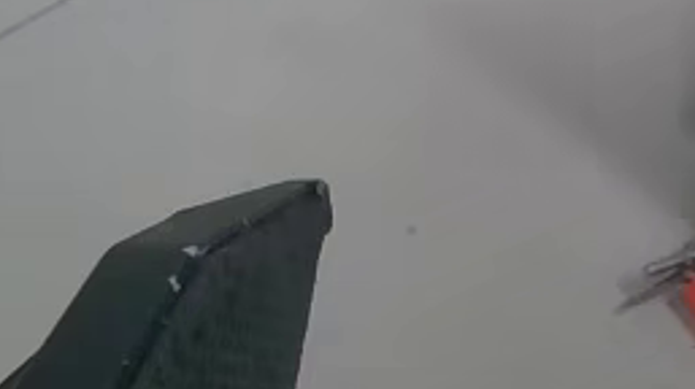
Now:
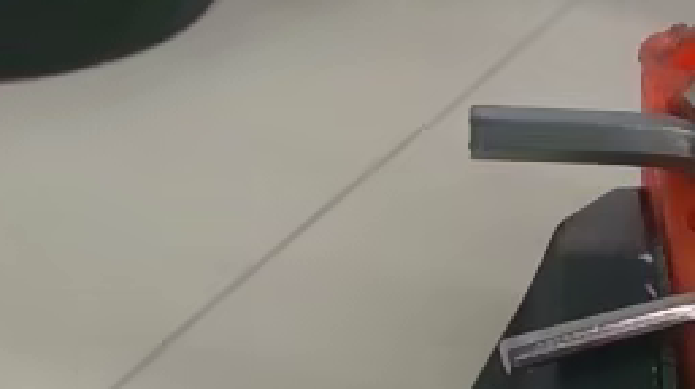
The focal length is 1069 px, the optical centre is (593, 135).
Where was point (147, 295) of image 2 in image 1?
out of view
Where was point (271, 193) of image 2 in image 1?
out of view
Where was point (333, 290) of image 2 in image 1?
out of view
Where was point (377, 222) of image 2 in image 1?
out of view
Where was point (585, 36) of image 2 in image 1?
out of view
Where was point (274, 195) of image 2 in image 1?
out of view
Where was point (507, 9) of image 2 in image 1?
out of view
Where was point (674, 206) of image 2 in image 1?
on the gripper
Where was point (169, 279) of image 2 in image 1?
out of view
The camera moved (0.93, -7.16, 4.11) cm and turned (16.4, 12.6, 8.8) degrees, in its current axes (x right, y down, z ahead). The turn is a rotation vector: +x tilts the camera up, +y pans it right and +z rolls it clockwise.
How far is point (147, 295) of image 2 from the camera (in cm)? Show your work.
Same point in image 1: out of view, so can't triangulate
Depth ≈ 32.3 cm
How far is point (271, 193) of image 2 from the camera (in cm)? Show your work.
Same point in image 1: out of view, so can't triangulate
Depth ≈ 37.4 cm
